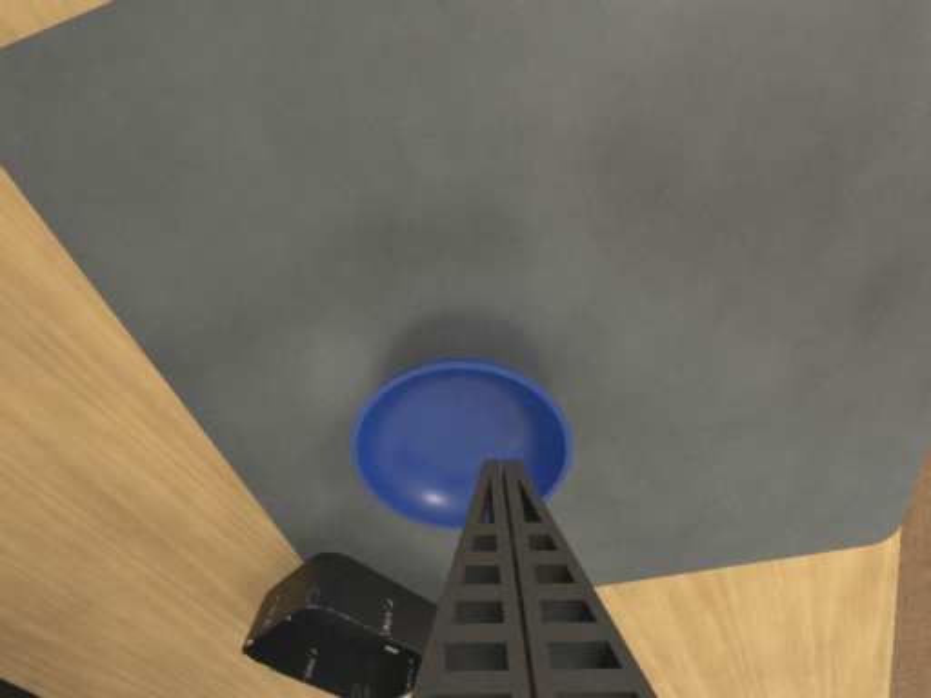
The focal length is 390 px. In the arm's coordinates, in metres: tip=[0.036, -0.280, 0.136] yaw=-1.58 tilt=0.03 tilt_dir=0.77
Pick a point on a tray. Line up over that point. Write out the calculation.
Tray: at (337, 640)
Going straight down, the gripper lands at: (486, 328)
Gap right in the picture ≈ -0.108 m
Gap up in the picture ≈ -0.264 m
Picture right, in the arm's axes = (cos(yaw), sin(yaw)) = (cos(-1.58), sin(-1.58)) = (-0.009, -1.000)
Picture up, in the arm's axes = (-sin(yaw), cos(yaw)) = (1.000, -0.009)
Move = gap right × picture right + gap up × picture up = -0.108 × (-0.009, -1.000) + (-0.264) × (1.000, -0.009) = (-0.263, 0.110) m
New position = tip + move = (0.036, -0.280) + (-0.263, 0.110) = (-0.227, -0.170) m
Distance to move = √((-0.263)² + 0.110²) = 0.285 m
Already lined up (within 0.02 m)? 0.285 ≥ 0.02, so no
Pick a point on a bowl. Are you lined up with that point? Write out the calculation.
Bowl: at (451, 437)
Going straight down, the gripper lands at: (486, 328)
Gap right in the picture ≈ -0.016 m
Gap up in the picture ≈ -0.060 m
Picture right, in the arm's axes = (cos(yaw), sin(yaw)) = (cos(-1.58), sin(-1.58)) = (-0.009, -1.000)
Picture up, in the arm's axes = (-sin(yaw), cos(yaw)) = (1.000, -0.009)
Move = gap right × picture right + gap up × picture up = -0.016 × (-0.009, -1.000) + (-0.060) × (1.000, -0.009) = (-0.060, 0.017) m
New position = tip + move = (0.036, -0.280) + (-0.060, 0.017) = (-0.024, -0.263) m
Distance to move = √((-0.060)² + 0.017²) = 0.062 m
Lined up (within 0.02 m)? 0.062 ≥ 0.02, so no
